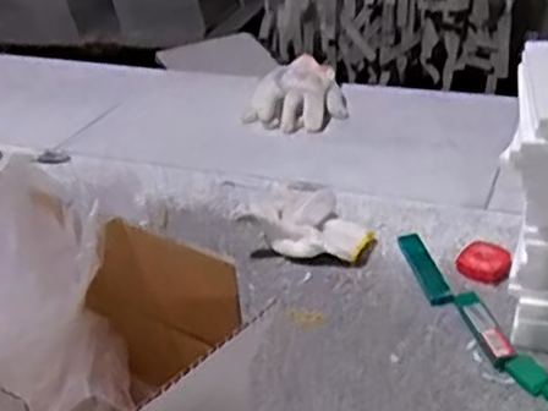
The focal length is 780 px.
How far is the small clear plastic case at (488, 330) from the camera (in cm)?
73.4
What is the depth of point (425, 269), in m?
0.820
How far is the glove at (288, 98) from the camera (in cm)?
117.7
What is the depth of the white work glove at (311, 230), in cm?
87.4
